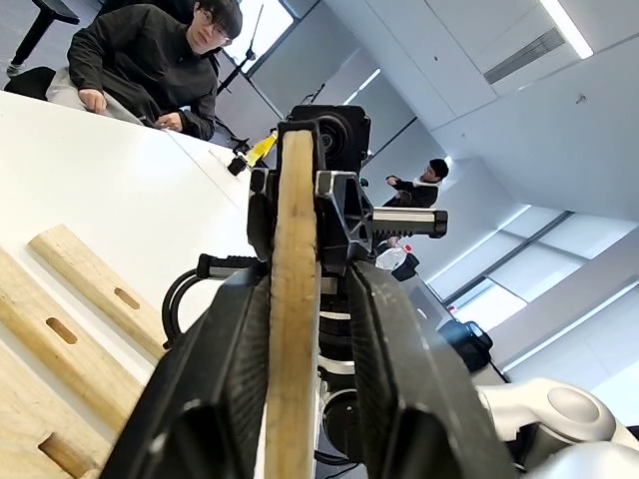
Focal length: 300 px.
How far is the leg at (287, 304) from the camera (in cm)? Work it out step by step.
Real size: about 1.3 cm
Opposite edges: (270, 304), (318, 306)
Apparent size = sqrt((318 - 270)^2 + (306 - 304)^2) = 48 px
Depth = focal length * real size / apparent size = 300 * 1.3 / 48 = 8.1 cm
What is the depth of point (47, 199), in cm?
36.8
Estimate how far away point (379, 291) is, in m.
0.071
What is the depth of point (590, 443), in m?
0.232
